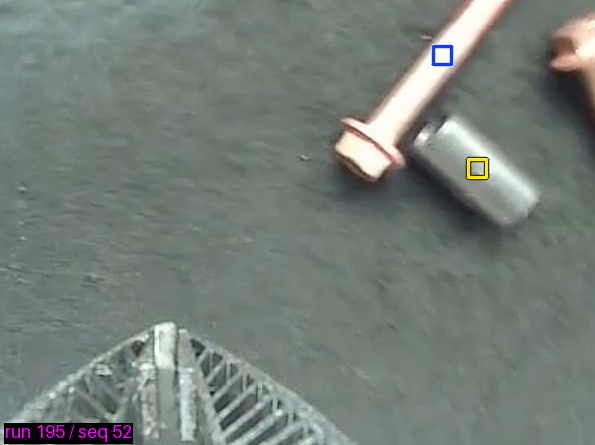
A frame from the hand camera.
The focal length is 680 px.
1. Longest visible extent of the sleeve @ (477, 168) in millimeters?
39 mm
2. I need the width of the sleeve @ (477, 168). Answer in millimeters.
18 mm
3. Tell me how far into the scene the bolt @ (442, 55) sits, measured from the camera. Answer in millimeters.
182 mm
